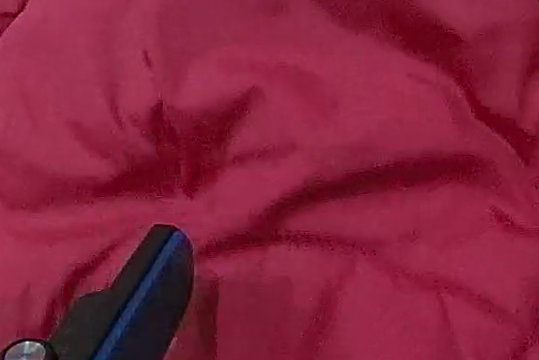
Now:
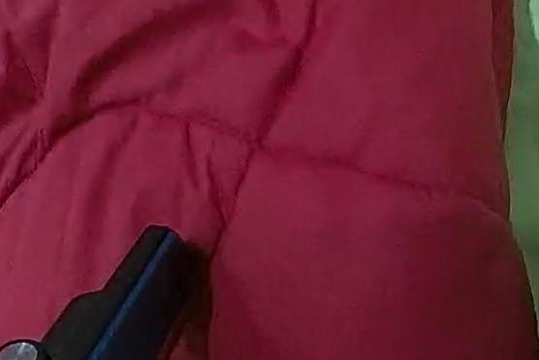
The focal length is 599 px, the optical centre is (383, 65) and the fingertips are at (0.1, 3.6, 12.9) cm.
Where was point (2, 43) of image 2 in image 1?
[128, 102]
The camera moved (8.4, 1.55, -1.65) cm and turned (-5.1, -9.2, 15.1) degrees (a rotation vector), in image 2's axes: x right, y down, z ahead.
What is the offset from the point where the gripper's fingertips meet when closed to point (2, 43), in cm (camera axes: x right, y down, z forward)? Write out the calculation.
In image 1: (128, 102)
Lens distortion: too large to triangulate
Depth by eye ≈ 15.7 cm
Right of the camera ≈ -11.7 cm
Down from the camera ≈ -0.7 cm
From the fingertips = (right, down, depth) - fingertips = (-11.7, -0.7, 15.7) - (0.1, 3.6, 12.9) = (-11.8, -4.3, 2.8) cm
Would the fingertips close on that exact spot? no
